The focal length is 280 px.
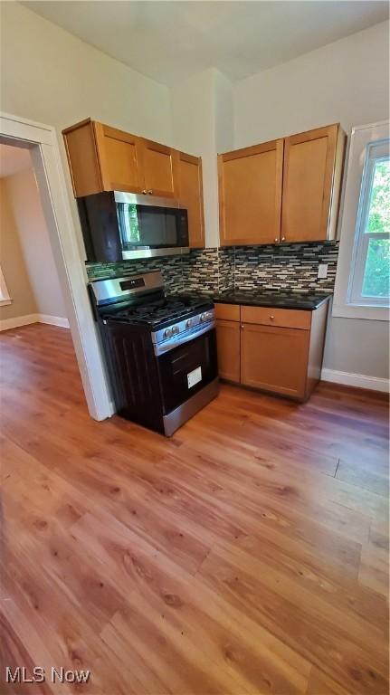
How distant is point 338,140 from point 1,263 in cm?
575

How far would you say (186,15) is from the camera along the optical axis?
1.73 meters

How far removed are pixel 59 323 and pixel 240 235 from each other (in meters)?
4.25

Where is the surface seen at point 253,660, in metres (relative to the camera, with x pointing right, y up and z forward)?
(0.21, -1.09, 0.98)

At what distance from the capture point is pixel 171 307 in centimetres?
224

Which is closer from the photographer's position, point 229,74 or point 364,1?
point 364,1

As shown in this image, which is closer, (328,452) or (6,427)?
(328,452)

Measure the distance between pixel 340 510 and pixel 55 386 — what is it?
2807mm

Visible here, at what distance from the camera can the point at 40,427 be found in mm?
2391

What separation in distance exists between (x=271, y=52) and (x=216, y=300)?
74.2 inches

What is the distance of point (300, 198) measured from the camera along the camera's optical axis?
2148mm

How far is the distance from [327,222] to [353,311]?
0.83 meters

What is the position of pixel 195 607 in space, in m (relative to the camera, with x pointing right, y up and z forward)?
(0.00, -1.05, 1.14)

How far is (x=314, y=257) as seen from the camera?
2.51m

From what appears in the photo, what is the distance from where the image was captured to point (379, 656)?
3.21 feet

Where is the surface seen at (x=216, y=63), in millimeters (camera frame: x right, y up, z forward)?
(171, 2229, 2215)

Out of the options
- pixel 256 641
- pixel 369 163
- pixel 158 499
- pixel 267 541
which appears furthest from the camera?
pixel 369 163

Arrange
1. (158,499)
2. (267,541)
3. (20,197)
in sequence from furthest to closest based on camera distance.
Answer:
(20,197) → (158,499) → (267,541)

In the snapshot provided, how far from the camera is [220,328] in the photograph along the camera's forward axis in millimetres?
2613

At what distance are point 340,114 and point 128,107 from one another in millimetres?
1638

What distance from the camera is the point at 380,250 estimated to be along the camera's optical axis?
7.51 feet

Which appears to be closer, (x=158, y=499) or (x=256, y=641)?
(x=256, y=641)

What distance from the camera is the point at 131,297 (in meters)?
2.32
